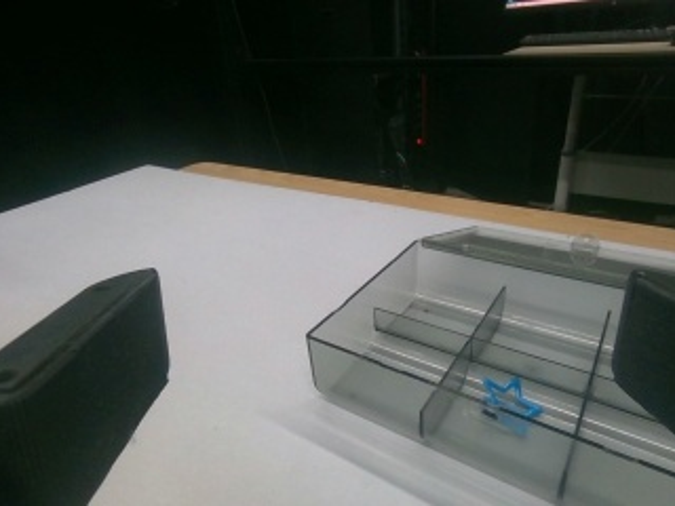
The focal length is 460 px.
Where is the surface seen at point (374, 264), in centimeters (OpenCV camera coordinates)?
(3.0, 0.9, 37.5)

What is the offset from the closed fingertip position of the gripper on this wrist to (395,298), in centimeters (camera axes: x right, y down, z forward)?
(2.9, 2.3, 18.3)

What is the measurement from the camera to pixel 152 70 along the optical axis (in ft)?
4.026

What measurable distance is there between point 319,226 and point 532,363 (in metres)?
0.267

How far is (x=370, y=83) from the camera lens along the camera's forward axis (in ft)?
5.891

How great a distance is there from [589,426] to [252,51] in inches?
62.91

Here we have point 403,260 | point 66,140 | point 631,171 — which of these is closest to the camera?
point 403,260

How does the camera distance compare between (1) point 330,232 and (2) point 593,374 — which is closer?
(2) point 593,374

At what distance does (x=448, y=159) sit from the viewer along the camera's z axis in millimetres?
2085

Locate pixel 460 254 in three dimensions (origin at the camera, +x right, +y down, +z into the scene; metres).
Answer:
(0.080, 0.001, 0.296)

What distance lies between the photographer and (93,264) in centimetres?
41.1

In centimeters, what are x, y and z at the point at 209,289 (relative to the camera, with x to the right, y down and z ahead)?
(-9.9, 2.9, 35.6)

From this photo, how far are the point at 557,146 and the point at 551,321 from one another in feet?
5.588

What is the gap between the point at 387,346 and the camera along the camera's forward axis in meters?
0.271

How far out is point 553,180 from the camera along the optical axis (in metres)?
1.816

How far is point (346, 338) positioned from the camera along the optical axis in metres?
0.252

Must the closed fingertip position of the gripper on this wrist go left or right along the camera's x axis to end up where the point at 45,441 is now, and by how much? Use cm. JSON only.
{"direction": "left", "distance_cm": 4.5}

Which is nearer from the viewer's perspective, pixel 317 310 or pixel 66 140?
pixel 317 310

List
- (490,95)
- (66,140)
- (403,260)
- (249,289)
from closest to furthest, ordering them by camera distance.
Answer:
1. (403,260)
2. (249,289)
3. (66,140)
4. (490,95)

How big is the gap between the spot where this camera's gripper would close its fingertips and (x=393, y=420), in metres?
0.126

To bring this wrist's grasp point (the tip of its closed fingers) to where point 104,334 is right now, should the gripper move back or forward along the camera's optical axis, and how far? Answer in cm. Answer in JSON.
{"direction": "back", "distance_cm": 4.4}

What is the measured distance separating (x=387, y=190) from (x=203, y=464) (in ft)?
1.366

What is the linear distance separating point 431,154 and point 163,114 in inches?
49.24

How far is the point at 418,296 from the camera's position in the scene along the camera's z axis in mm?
319

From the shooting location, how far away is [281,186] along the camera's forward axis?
1.984ft

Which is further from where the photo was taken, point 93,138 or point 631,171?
point 631,171

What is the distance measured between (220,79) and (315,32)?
0.498 meters
